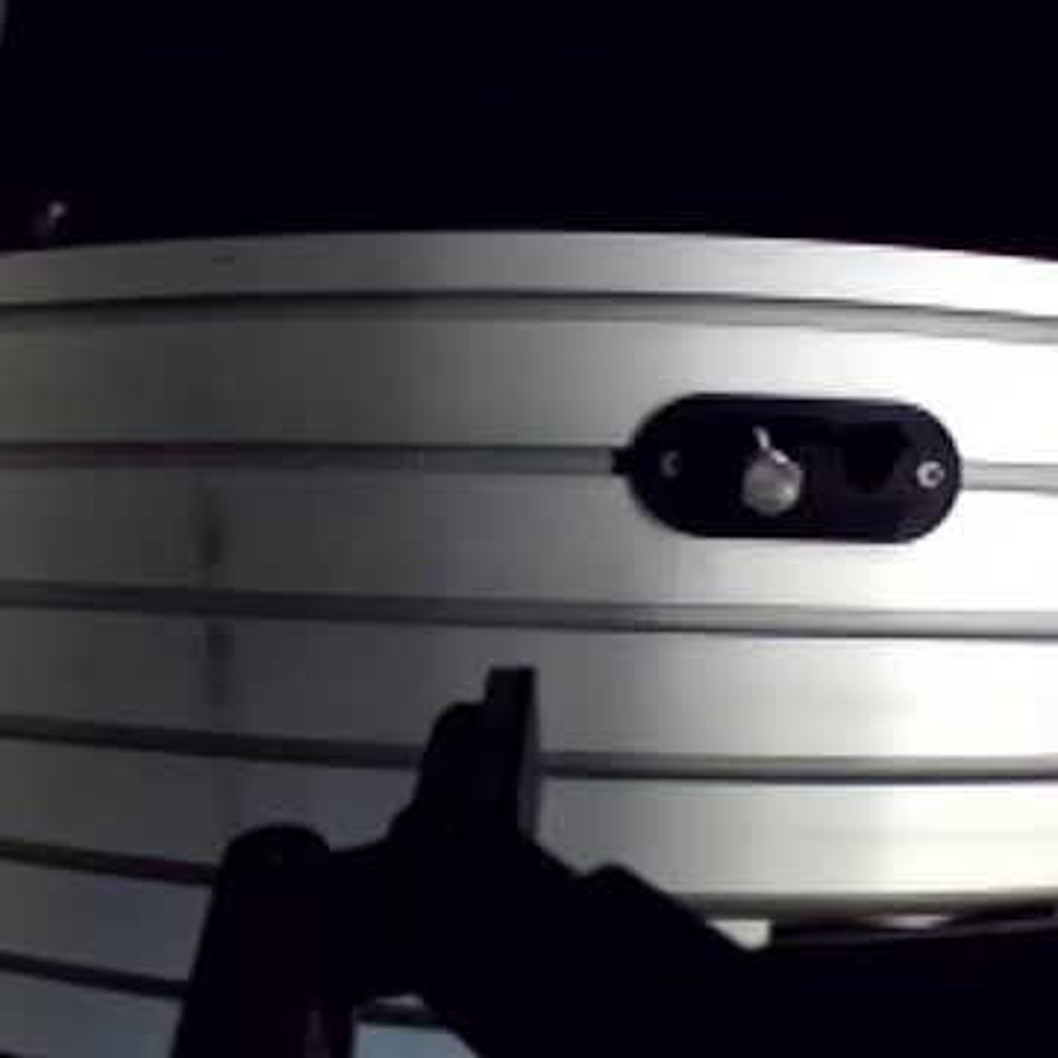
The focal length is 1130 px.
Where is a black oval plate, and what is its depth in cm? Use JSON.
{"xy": [686, 495], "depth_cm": 35.0}
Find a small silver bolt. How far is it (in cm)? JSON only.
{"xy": [774, 471], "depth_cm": 30.5}
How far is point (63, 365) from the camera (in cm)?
35.9
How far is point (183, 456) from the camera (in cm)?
36.6
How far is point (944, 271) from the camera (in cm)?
35.0
